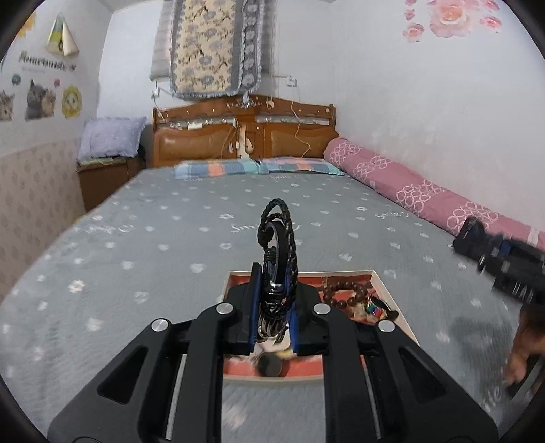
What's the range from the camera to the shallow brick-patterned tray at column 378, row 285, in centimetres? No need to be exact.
41 cm.
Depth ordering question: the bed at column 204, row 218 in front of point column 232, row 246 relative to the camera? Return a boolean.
False
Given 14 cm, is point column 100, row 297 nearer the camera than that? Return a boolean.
False
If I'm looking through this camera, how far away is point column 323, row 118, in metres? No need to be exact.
1.93 m.
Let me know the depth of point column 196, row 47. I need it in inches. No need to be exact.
54 in.
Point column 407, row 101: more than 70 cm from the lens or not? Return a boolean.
True
